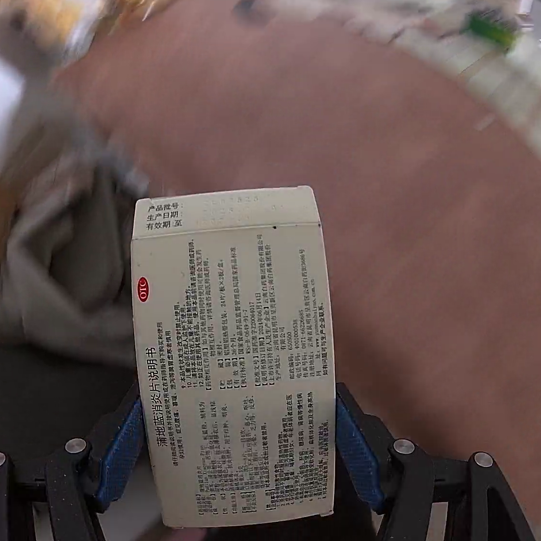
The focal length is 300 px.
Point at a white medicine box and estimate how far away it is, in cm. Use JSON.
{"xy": [237, 348], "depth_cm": 9.5}
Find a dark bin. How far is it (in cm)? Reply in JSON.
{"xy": [39, 377], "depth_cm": 56.5}
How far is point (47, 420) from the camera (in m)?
0.528
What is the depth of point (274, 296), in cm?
9.7
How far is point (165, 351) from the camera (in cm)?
9.6
